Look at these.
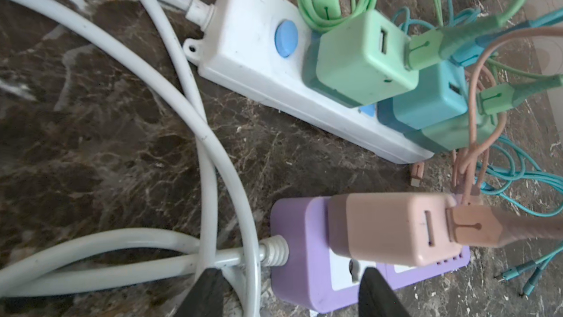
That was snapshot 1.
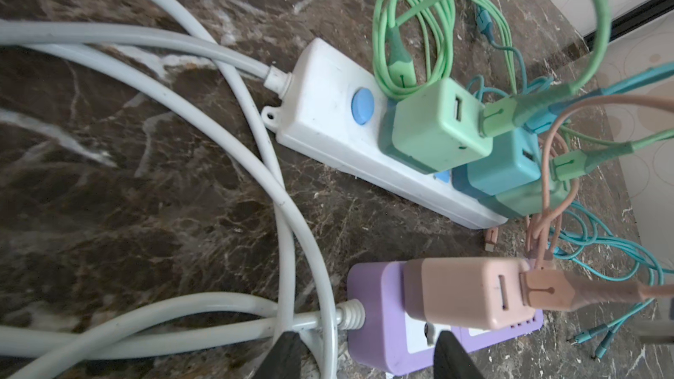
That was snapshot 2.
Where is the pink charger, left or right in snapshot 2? right
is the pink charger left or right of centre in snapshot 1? right
